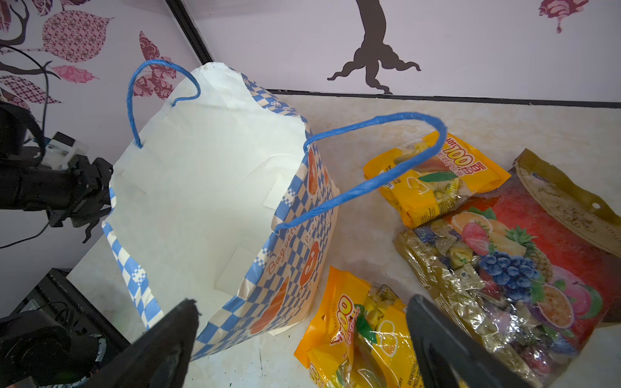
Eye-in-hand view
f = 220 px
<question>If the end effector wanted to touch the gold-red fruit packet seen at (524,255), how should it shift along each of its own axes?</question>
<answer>284 millimeters right, 111 millimeters down and 142 millimeters forward</answer>
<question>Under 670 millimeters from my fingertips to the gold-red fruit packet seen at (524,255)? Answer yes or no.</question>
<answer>Yes</answer>
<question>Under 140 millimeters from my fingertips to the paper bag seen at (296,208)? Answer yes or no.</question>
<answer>Yes</answer>
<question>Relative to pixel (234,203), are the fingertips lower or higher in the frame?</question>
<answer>Lower</answer>
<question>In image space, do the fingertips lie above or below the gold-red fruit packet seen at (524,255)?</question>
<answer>Below</answer>
